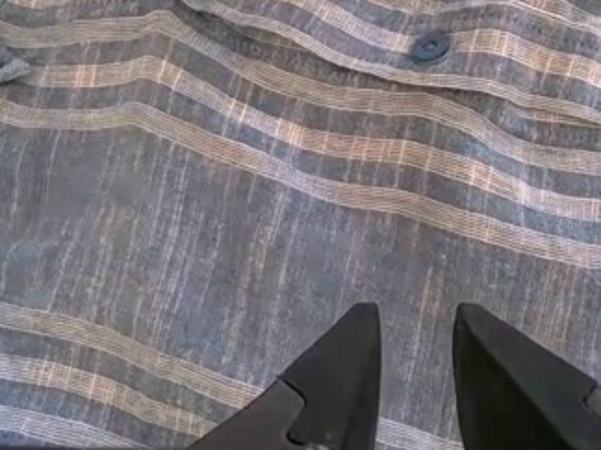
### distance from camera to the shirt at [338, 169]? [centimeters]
about 20.2cm

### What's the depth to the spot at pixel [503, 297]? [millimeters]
about 185mm

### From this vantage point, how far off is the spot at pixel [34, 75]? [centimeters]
about 21.7cm

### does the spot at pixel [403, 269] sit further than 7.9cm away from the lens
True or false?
true

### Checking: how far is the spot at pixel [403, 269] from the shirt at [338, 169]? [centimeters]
about 4.0cm

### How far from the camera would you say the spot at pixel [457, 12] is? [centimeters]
about 20.0cm

